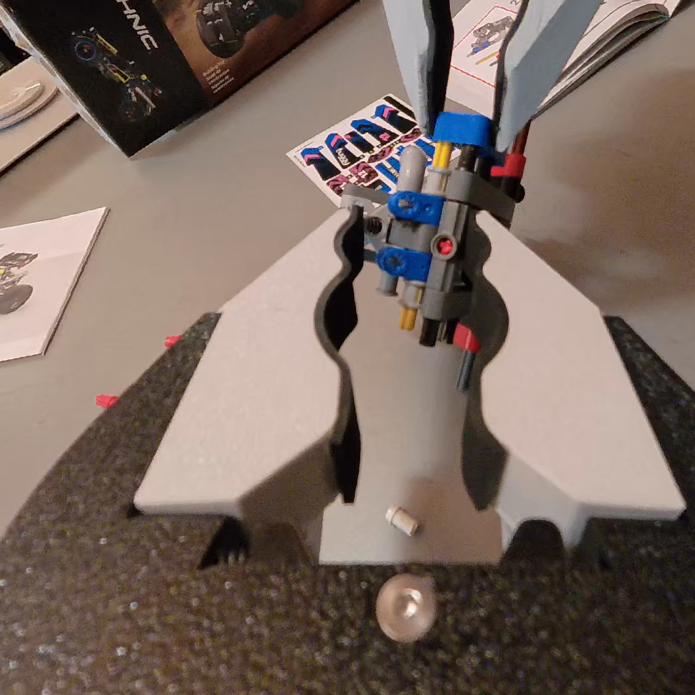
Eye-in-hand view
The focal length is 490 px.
please estimate depth for the spot at pixel (517, 28)
I need it in centimeters. Round it. 10 cm
From where this photo was taken, how far away is the spot at pixel (349, 675) (centimeters)? Round it. 5 cm
closer one? the spot at pixel (61, 263) / the spot at pixel (338, 374) the spot at pixel (338, 374)
Depth reading at the spot at pixel (255, 110) (centimeters)? Round it. 33 cm
Distance of the spot at pixel (17, 545) from the lens (centimeters)? Round it. 7 cm
I want to know how far the spot at pixel (274, 41) is from the camera. I need it in centimeters. Round it. 35 cm
How far from the spot at pixel (255, 110) is the spot at pixel (338, 374) (centimeters)? Round it. 31 cm
